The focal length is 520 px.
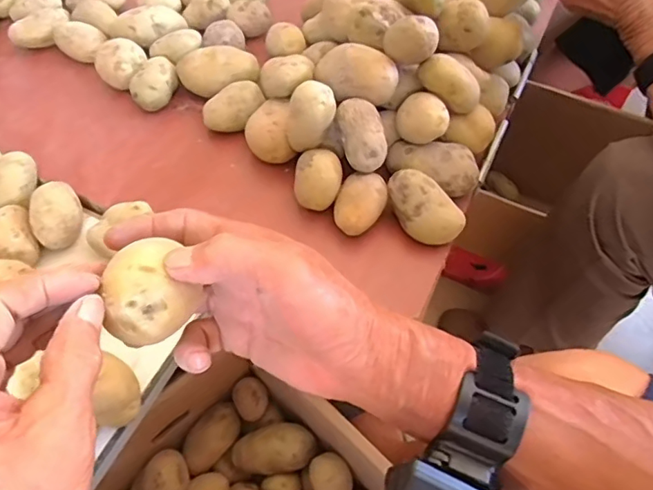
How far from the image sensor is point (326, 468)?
635mm

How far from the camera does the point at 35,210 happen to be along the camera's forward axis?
504 mm

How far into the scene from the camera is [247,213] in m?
0.55

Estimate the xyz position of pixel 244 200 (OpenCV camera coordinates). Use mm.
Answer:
(-88, -48, 557)

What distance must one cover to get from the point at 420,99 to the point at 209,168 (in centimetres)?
24.0

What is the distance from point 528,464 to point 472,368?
0.06 metres

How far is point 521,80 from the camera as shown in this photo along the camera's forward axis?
63.8 cm

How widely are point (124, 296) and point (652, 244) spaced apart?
0.48 m

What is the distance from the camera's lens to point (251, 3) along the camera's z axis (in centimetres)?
66.8

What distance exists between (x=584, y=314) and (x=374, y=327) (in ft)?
1.52

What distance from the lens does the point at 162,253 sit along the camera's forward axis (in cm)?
27.6

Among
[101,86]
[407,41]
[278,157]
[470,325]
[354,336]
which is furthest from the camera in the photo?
[470,325]

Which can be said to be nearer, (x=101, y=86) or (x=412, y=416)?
(x=412, y=416)

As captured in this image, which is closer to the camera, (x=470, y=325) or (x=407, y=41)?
(x=407, y=41)

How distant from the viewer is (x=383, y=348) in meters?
0.28

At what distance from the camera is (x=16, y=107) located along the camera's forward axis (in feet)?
2.04

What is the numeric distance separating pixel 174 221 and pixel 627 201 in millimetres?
418

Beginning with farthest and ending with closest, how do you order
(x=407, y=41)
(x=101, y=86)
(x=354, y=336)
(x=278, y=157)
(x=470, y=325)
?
(x=470, y=325), (x=101, y=86), (x=278, y=157), (x=407, y=41), (x=354, y=336)

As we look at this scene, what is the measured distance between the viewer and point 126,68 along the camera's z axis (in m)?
0.61

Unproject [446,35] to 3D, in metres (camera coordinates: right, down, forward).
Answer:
(0.128, -0.224, 0.558)

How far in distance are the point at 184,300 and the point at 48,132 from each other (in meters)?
0.44

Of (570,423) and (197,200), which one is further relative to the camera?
(197,200)

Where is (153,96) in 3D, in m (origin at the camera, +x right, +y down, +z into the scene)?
(-0.202, -0.173, 0.600)
